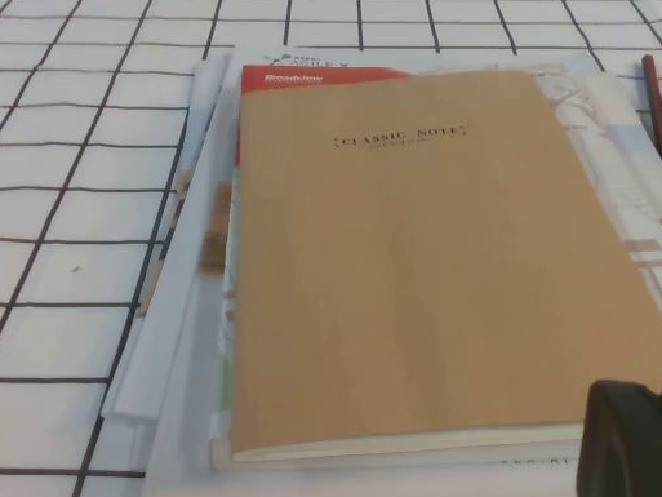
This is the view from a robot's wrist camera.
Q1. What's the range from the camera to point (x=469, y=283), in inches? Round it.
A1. 11 inches

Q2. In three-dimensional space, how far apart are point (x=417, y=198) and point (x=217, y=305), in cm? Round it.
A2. 9 centimetres

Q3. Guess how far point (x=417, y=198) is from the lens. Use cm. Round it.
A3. 31 centimetres

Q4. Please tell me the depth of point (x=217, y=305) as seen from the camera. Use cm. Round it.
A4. 29 centimetres

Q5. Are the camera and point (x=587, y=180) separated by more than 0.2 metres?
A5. yes

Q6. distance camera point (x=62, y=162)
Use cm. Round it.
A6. 40 centimetres

